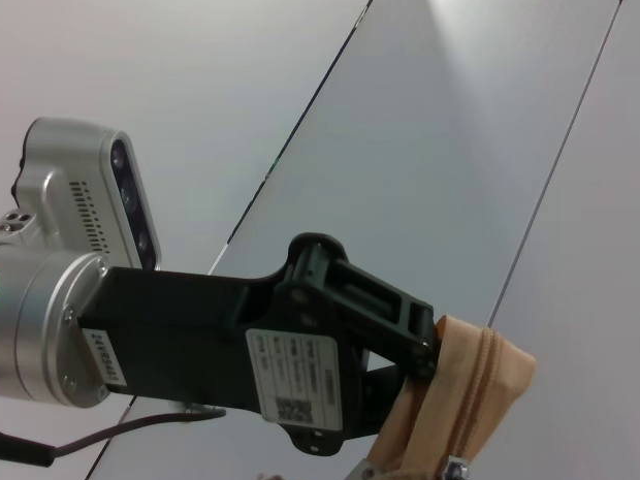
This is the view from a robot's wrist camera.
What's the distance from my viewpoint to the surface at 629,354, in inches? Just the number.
19.3
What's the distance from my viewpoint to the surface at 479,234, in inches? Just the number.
25.2
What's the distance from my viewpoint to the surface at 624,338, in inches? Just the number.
19.7
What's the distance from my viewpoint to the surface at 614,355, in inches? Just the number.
19.5
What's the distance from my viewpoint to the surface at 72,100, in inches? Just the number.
27.5
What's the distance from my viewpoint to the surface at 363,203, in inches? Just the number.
30.1
